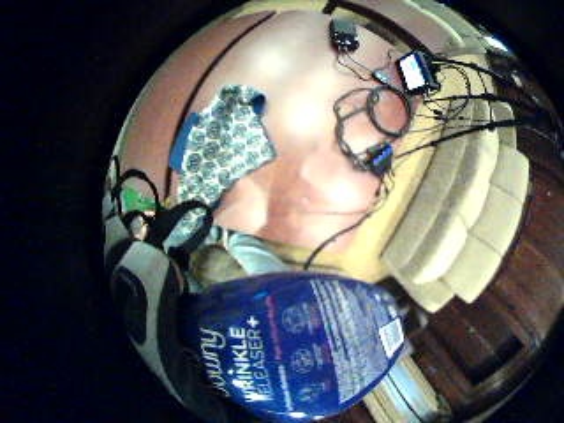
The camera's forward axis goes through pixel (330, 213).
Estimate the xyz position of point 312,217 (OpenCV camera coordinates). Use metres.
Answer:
(-0.045, 0.011, 0.362)

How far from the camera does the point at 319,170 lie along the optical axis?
0.33 metres

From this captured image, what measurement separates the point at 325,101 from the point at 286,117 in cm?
9.9

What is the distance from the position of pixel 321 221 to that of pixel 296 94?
0.32 metres

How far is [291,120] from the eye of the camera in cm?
27.1

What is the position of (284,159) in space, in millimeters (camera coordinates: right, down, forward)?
(-103, -120, 298)

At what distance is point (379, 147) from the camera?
1.123 feet

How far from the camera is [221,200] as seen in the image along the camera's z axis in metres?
0.29

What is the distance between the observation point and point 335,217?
1.247 ft

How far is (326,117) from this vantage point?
0.944 ft

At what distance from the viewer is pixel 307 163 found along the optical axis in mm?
315

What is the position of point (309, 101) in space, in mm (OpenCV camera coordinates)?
(-49, -258, 264)

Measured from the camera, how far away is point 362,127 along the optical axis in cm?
31.7

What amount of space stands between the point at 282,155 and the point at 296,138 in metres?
0.05

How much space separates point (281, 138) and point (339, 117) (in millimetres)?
141

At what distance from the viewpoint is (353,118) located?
11.96 inches

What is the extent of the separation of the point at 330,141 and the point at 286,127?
4.21 inches
